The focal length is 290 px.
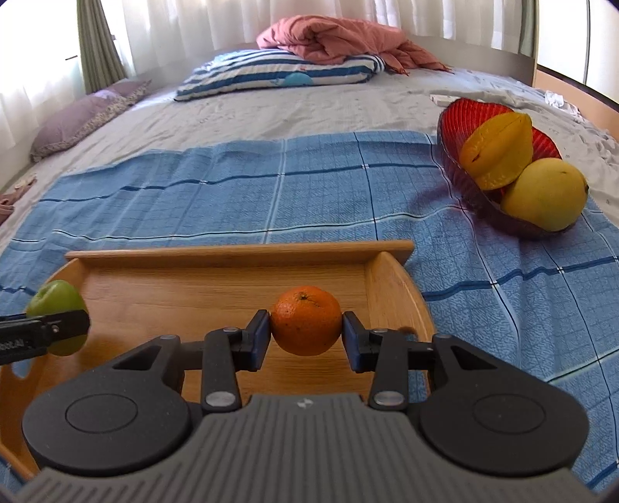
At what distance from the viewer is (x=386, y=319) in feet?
0.614

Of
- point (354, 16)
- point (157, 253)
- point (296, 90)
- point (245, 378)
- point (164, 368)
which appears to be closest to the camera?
point (164, 368)

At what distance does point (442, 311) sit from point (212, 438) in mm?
194

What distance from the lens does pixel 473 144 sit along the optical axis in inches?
11.14

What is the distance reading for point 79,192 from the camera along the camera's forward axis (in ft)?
1.316

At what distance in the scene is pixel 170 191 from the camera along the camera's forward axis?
1.182ft

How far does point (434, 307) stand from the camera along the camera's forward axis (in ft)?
0.657

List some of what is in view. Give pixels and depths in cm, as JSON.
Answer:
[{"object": "honey-brown wooden tray", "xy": [224, 286], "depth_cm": 23.2}, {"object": "blue checked cloth", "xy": [310, 194], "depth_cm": 32.9}, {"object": "dimpled orange mandarin", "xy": [306, 320], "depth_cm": 12.2}]

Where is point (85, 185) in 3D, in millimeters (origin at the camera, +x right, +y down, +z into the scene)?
(-411, -113, 414)

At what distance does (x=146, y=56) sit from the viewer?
1.126 metres

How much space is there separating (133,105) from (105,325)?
133.3 centimetres

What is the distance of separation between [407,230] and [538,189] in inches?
6.02

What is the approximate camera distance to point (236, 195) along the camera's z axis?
0.337 meters

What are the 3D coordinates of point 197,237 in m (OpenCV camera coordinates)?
(-0.115, -0.010, 0.291)

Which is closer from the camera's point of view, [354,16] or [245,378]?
[245,378]

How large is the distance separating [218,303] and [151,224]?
16.9cm

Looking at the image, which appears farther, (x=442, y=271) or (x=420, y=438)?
(x=442, y=271)

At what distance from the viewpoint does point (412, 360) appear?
0.279ft
